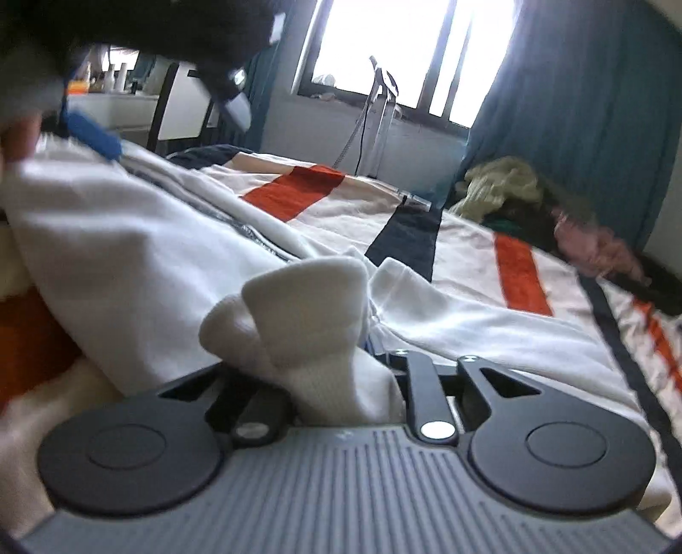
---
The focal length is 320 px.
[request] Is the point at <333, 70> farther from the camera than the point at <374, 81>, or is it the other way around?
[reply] The point at <333, 70>
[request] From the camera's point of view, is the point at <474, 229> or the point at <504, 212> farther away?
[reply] The point at <504, 212>
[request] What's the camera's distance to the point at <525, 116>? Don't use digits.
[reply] One hundred thirty-five centimetres
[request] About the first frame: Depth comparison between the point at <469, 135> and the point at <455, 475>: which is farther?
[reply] The point at <469, 135>
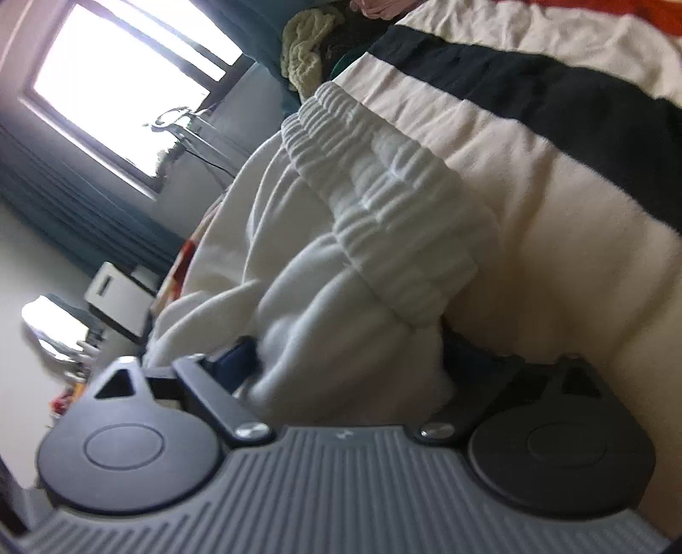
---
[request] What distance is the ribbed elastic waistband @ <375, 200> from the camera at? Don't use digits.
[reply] Eleven centimetres
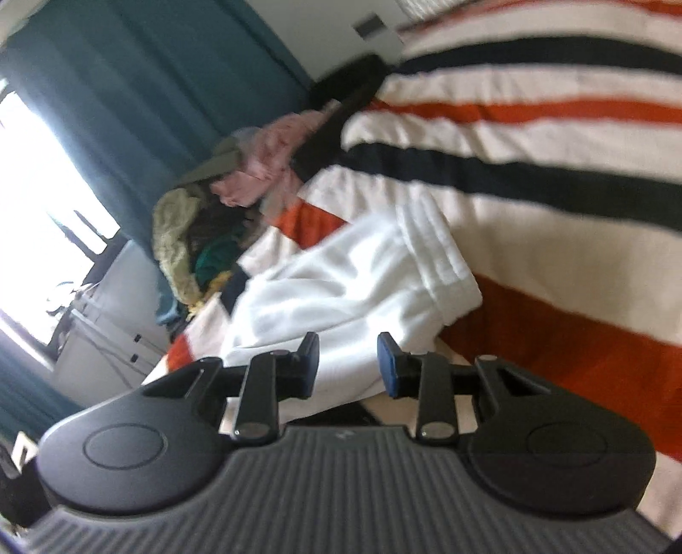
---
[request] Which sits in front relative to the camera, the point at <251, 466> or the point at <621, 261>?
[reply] The point at <251, 466>
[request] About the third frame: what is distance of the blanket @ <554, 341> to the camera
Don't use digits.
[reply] Twenty-four centimetres
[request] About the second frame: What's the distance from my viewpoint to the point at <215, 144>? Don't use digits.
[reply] One hundred fifty-seven centimetres
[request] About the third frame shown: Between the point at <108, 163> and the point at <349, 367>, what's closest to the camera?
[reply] The point at <349, 367>
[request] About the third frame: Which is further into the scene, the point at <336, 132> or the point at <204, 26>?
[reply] The point at <204, 26>
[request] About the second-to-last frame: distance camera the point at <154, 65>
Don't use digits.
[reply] One hundred thirty-eight centimetres
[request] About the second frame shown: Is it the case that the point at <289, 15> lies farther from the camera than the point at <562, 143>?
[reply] Yes
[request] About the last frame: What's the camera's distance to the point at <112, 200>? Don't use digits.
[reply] One hundred thirty centimetres
